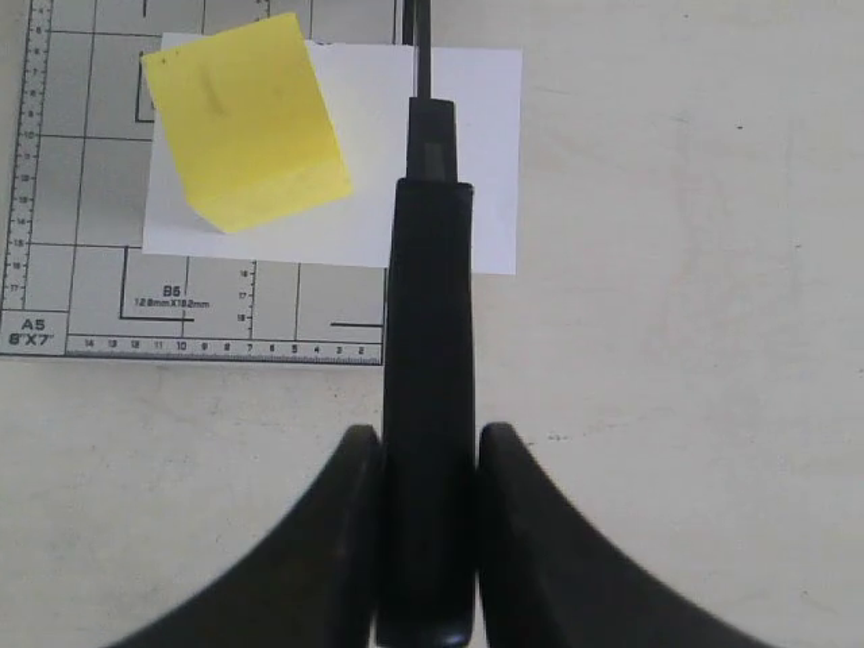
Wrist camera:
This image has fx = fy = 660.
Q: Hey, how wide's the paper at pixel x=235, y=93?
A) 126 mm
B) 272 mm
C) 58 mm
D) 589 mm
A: C)
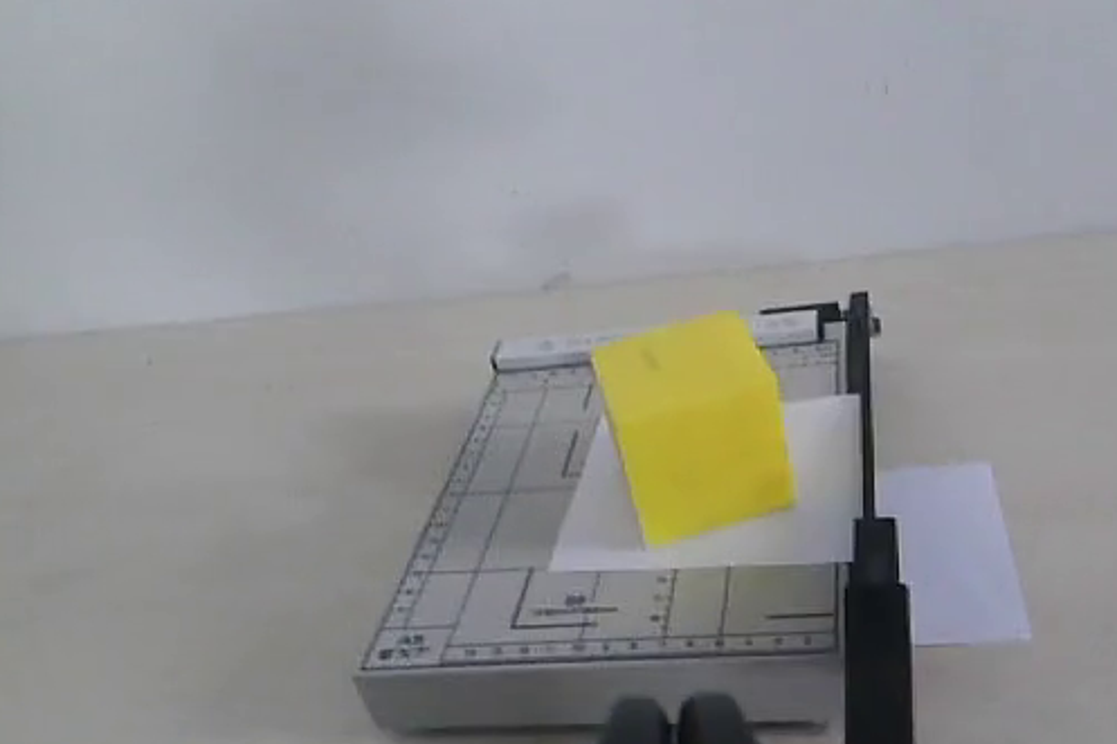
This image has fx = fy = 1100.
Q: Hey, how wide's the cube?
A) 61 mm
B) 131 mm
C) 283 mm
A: A)
